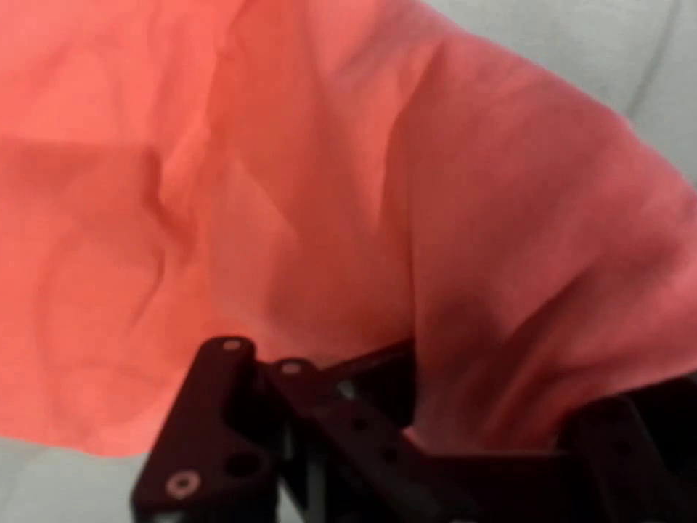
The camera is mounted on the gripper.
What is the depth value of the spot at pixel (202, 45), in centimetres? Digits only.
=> 21.8
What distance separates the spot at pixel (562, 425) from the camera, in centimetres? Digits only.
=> 9.6
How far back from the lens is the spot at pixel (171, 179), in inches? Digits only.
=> 9.3
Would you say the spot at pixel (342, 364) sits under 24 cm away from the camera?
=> yes
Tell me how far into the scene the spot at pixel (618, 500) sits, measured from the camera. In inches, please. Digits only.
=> 3.0
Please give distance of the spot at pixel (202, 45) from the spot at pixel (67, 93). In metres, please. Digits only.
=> 0.058
